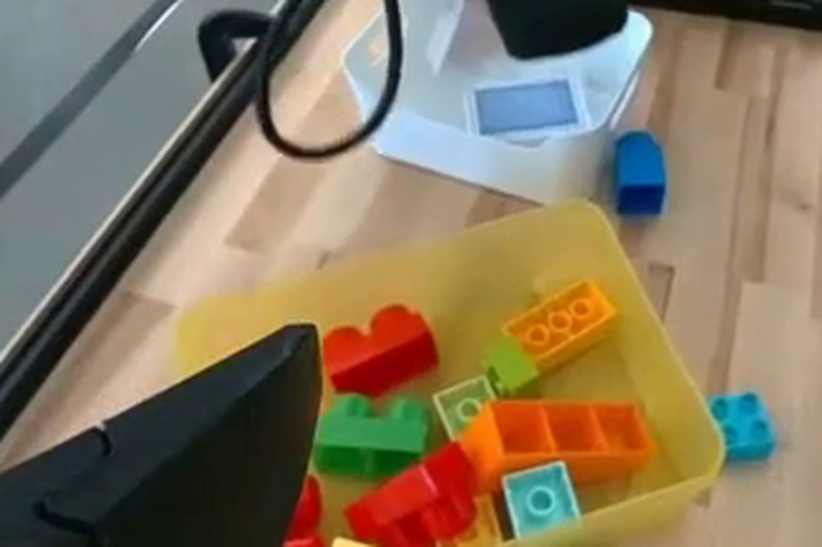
* **the teal block seen at 540,495 camera depth (centimetres):** 40
* **width of the teal block seen at 540,495 (centimetres):** 3
